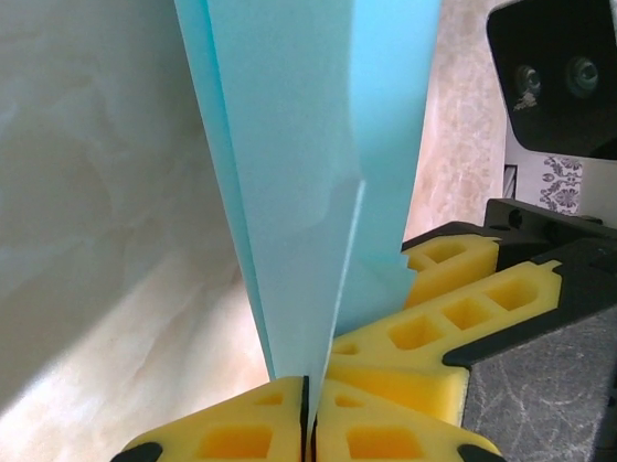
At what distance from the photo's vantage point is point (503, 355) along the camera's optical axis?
78 millimetres

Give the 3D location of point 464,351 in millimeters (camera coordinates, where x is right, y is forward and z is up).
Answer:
(29, 81, -23)

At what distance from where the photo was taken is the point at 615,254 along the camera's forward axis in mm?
97

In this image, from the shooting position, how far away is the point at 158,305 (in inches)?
4.52

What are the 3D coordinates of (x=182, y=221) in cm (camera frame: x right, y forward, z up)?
(-3.4, 11.8, 0.3)

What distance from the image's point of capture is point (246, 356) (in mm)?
151

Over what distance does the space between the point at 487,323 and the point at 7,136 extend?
0.10 m

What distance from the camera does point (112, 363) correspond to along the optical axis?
0.344ft

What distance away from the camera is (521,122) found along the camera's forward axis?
0.418 feet

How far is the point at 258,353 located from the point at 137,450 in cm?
9.6

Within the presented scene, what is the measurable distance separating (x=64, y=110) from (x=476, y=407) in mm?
99

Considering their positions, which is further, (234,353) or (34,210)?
(234,353)

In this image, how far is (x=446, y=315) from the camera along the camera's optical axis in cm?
9.6

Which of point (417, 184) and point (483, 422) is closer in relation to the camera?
point (483, 422)

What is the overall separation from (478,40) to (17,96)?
1.143 feet

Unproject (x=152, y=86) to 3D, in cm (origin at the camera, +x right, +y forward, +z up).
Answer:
(-3.7, 10.4, 3.5)

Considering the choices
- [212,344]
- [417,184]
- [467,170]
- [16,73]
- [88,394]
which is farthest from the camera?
[467,170]

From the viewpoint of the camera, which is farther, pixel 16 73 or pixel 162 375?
pixel 162 375

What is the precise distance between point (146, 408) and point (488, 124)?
1.321ft

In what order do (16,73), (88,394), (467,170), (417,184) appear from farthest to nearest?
(467,170)
(417,184)
(88,394)
(16,73)

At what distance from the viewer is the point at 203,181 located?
12.2cm

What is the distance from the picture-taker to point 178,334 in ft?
0.40
